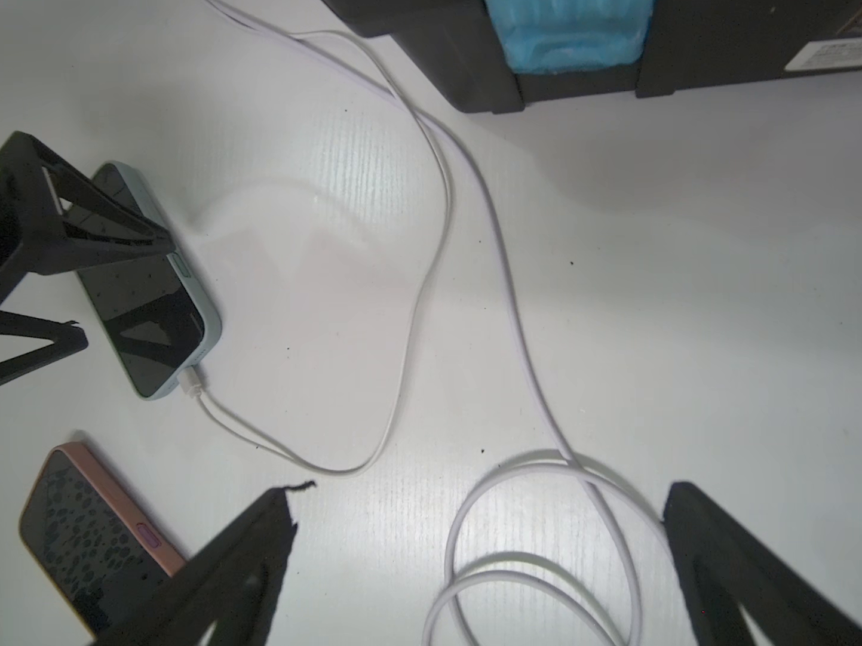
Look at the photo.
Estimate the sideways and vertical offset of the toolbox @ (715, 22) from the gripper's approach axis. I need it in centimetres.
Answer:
Right: 8.0 centimetres / up: 10.1 centimetres.
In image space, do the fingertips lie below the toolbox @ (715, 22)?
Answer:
Yes.
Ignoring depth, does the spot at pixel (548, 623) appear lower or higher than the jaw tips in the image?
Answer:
Lower.
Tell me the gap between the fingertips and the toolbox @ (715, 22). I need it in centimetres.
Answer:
Roughly 16.1 centimetres.
